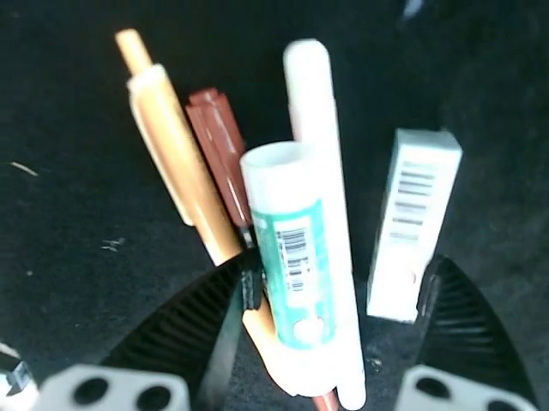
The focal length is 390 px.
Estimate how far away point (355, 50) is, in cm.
10.9
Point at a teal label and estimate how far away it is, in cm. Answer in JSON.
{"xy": [292, 248], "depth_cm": 11.1}
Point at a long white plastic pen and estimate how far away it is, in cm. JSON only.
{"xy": [316, 128], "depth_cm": 11.0}
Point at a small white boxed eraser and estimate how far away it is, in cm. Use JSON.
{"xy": [412, 223], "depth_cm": 11.7}
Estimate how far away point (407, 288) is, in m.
0.13
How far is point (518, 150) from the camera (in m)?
0.12
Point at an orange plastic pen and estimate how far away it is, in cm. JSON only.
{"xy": [167, 145], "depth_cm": 11.7}
